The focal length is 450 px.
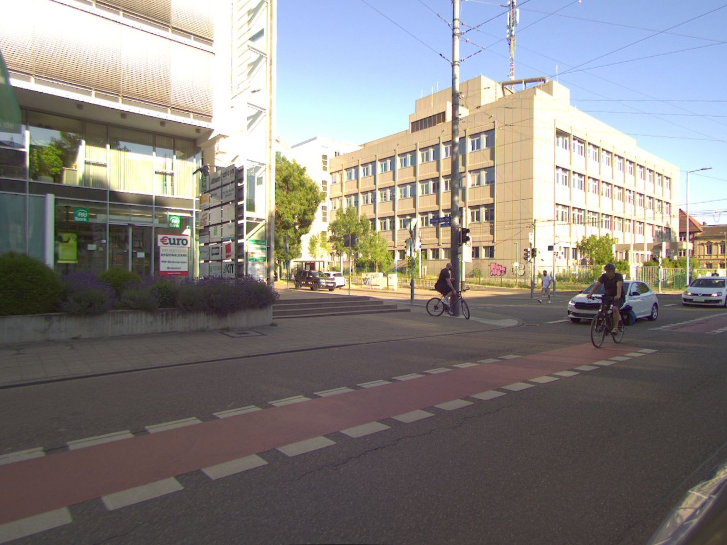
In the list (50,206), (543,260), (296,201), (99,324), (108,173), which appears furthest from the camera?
(543,260)

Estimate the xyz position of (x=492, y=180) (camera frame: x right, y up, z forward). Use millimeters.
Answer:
(16489, 11364, 58593)

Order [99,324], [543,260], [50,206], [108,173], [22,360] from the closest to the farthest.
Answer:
[22,360] < [99,324] < [50,206] < [108,173] < [543,260]

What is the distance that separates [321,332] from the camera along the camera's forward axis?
11.4 m

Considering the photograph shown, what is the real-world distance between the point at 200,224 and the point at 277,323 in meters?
3.96

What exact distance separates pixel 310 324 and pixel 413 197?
2282 inches

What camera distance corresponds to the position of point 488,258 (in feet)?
193

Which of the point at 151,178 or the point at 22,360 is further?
the point at 151,178

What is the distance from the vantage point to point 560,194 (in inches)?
2306

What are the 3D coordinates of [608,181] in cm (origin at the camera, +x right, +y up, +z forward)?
(3742, 1332, 7095)

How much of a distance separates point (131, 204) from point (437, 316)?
45.1ft

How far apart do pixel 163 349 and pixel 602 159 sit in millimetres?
71731

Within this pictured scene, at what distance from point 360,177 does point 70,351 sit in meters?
71.5

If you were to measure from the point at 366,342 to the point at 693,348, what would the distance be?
21.9 feet

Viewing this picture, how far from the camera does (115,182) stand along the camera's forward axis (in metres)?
18.6

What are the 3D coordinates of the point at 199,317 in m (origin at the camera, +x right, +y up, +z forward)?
(-4.01, -1.06, 10.82)

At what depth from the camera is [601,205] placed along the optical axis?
6671 centimetres

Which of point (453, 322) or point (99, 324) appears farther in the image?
point (453, 322)

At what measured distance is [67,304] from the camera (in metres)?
9.00

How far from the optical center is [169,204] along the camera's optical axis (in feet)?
65.4

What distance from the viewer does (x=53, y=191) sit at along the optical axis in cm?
1694

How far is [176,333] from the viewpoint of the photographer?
1036 centimetres

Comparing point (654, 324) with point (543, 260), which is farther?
point (543, 260)
